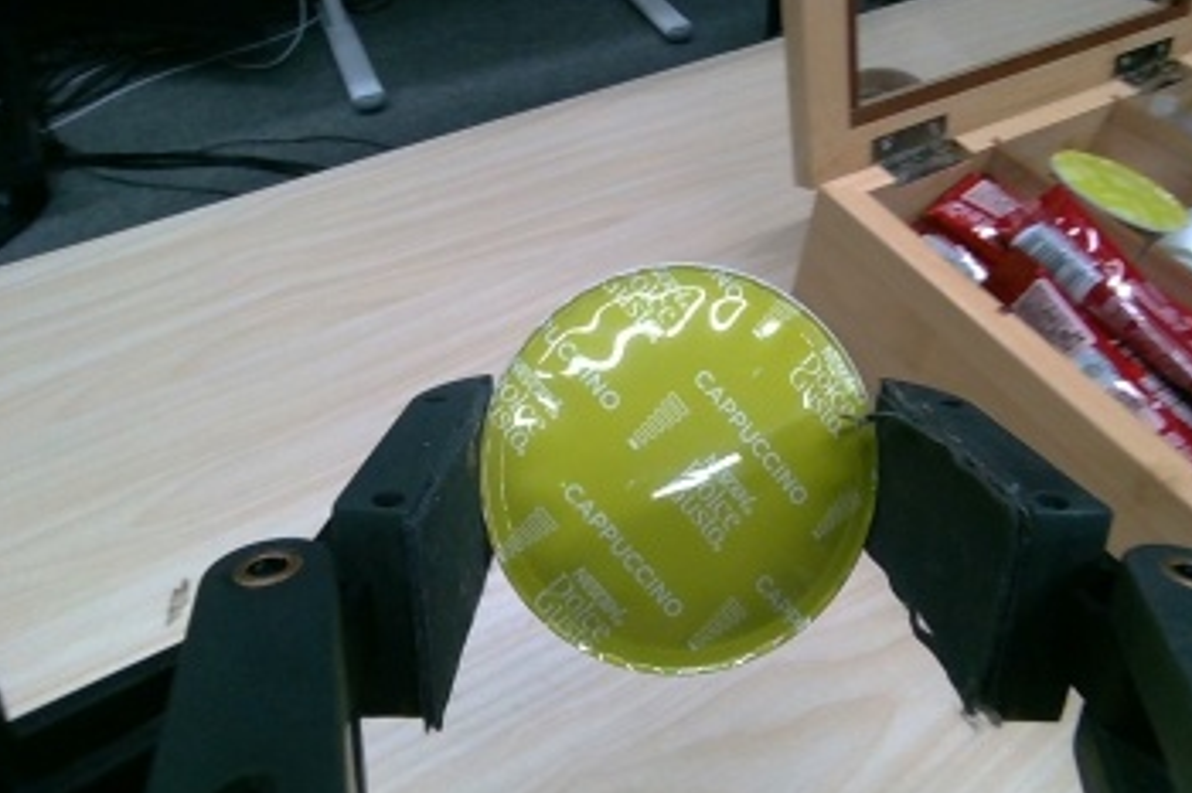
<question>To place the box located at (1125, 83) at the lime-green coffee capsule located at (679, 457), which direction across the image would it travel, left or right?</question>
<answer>left</answer>
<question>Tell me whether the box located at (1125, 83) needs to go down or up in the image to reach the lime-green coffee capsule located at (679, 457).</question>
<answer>down</answer>
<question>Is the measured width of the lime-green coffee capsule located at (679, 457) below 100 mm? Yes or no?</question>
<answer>yes</answer>
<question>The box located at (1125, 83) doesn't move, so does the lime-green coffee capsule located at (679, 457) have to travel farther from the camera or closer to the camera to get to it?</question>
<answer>farther</answer>
